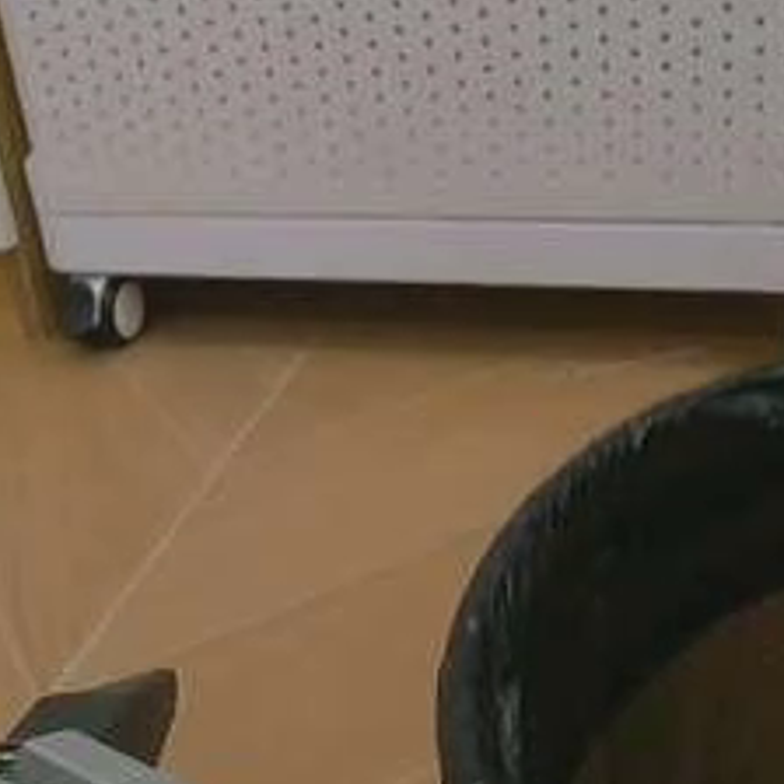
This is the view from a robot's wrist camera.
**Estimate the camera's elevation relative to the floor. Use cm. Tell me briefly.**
It's 41.5 cm up.

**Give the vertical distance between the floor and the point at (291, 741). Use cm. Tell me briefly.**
It's 0.0 cm up.

